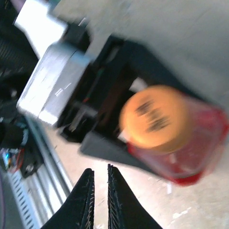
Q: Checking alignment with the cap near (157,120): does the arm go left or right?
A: Right.
